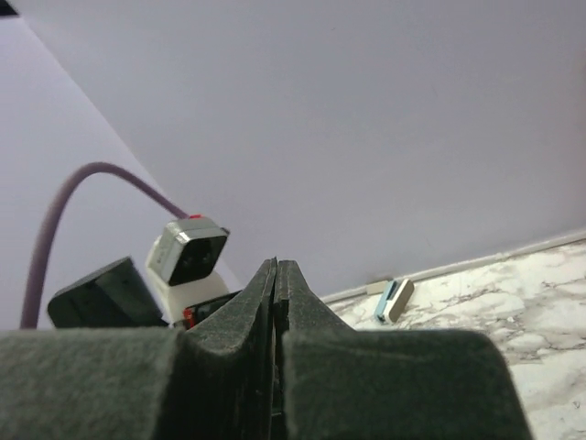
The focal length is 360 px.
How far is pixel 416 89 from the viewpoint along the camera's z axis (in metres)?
0.586

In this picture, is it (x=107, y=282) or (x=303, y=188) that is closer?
(x=107, y=282)

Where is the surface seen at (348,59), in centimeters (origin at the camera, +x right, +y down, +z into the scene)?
(9.0, -27.1, 60.0)

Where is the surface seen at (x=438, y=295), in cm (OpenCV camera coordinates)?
(26.7, 13.7, 66.9)

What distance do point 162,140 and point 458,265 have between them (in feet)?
2.302

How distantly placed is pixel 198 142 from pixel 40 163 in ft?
1.027

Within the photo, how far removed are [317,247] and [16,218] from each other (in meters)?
0.597

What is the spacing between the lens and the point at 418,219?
2.318ft

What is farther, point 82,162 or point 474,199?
point 82,162

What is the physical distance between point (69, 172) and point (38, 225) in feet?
0.443

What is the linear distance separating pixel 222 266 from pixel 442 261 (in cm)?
55.7

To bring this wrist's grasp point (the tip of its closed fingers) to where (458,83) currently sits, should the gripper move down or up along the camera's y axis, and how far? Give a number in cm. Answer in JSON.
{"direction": "up", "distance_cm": 23.3}

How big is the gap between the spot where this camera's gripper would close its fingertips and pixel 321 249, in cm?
69.7

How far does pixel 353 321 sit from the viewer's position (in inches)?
29.74

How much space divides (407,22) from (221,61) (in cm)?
34.5

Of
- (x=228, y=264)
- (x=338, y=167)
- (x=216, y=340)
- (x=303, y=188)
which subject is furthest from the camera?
(x=228, y=264)

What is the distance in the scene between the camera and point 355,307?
79.3 cm

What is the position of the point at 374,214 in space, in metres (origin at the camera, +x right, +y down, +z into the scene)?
(0.164, -0.014, 0.738)

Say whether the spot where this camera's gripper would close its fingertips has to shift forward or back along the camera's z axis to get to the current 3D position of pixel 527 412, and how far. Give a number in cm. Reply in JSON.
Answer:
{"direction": "forward", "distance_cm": 26.1}

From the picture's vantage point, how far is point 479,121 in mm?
576

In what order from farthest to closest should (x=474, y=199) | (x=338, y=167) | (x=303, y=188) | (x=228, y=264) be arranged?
(x=228, y=264) → (x=303, y=188) → (x=338, y=167) → (x=474, y=199)

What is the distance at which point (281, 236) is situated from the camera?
86.8 centimetres

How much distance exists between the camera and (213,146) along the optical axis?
2.621 feet

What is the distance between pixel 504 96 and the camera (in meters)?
0.545

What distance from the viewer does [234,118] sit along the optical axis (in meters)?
0.742

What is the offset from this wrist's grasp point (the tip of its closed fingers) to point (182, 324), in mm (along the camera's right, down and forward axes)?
(-68, 50, 89)
